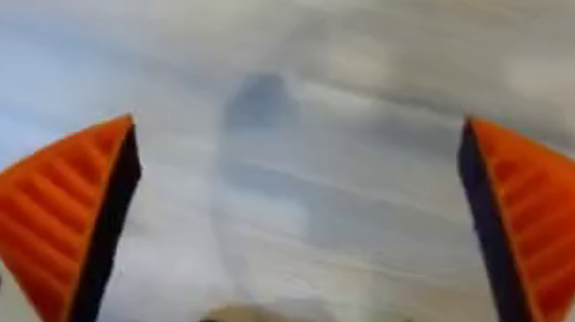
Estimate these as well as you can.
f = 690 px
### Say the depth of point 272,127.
0.396 meters

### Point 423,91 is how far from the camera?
0.389 meters

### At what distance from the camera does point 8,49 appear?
0.393 meters

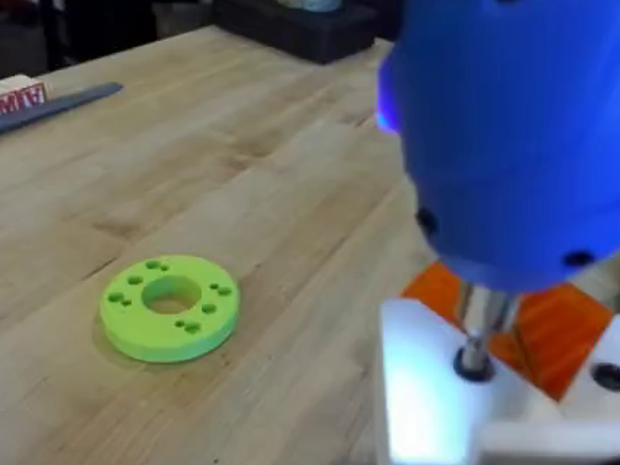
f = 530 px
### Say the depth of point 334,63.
0.832 meters

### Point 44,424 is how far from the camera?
0.306 meters

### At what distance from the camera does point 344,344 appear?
0.371 meters

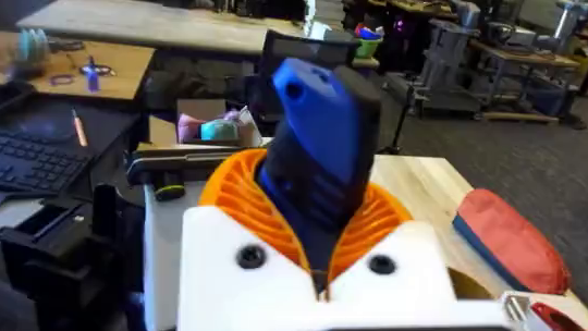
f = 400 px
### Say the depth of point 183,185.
0.286 meters

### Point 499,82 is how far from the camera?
4.199 meters

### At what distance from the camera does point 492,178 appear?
3.062 meters

